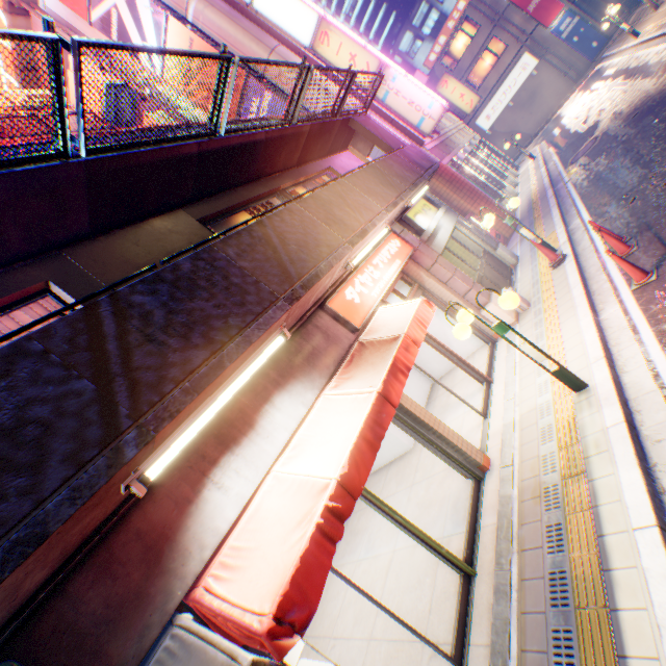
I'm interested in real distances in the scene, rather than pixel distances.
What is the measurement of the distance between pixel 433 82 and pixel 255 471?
41.0m

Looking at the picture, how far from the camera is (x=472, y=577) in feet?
15.2

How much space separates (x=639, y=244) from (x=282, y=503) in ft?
27.0

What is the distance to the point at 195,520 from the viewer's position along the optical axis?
318 cm

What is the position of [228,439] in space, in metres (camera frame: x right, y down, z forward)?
(-1.19, 1.21, 3.77)

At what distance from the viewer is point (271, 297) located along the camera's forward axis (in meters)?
3.88

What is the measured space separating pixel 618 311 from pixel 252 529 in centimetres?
684

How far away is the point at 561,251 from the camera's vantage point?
880cm

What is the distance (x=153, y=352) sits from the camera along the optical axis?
2.85 m

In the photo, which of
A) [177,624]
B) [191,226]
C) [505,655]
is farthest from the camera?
[191,226]

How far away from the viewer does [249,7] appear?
16766mm

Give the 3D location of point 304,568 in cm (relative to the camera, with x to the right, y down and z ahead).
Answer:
(-23, 188, 266)

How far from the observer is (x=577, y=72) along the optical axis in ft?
93.3

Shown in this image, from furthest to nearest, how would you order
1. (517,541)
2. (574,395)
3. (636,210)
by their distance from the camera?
(636,210) > (574,395) > (517,541)

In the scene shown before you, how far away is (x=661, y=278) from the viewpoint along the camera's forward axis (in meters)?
5.57

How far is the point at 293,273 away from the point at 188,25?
18.4 meters

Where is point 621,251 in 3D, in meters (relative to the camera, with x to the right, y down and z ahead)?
(5.94, -1.68, 6.86)

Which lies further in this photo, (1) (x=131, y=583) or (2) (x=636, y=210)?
(2) (x=636, y=210)

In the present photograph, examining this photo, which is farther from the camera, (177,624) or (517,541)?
(517,541)

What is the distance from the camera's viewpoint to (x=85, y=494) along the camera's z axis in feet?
6.91

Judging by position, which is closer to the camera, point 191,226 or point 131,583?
point 131,583

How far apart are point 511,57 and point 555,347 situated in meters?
36.1

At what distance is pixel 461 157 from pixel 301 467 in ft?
60.5
